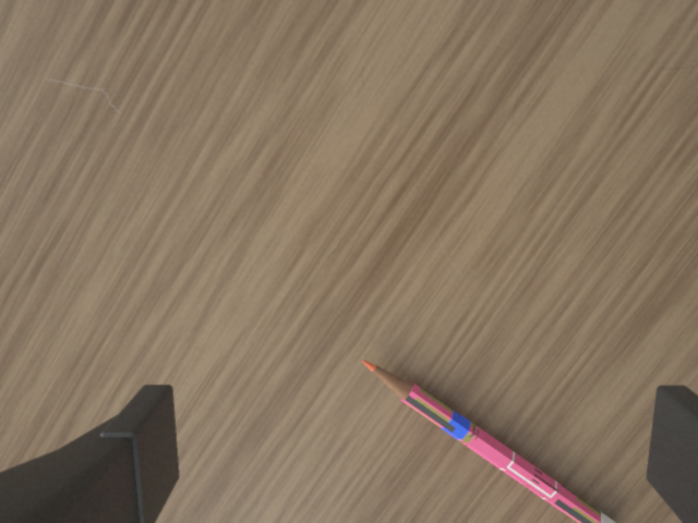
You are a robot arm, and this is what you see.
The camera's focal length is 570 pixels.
* **distance from camera to point (68,484) (cm):** 7.5
* **sensor-to-pencil @ (490,448) distance (cm):** 18.1
* **viewer distance to point (87,145) (cm):** 17.2
